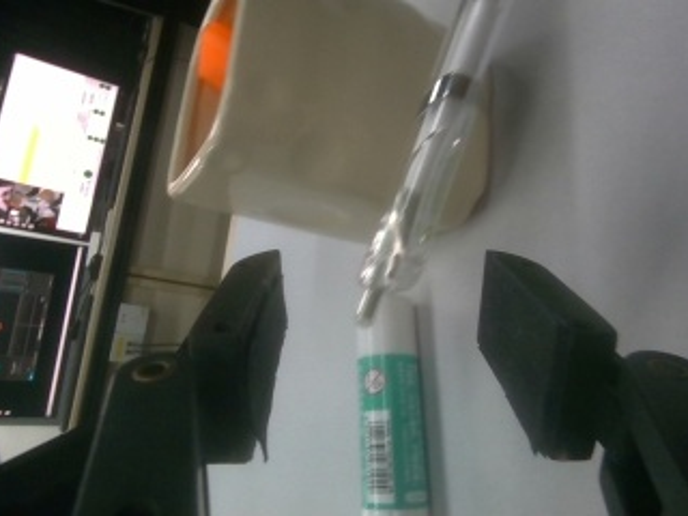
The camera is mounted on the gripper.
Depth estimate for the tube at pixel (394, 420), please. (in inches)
7.0 in
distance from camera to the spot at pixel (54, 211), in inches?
64.8 in
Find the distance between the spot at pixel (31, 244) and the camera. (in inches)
63.5 in
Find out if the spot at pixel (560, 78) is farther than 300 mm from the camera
nope
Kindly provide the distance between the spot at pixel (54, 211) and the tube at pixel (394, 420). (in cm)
182.4 cm
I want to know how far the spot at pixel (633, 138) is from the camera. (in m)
0.139 m
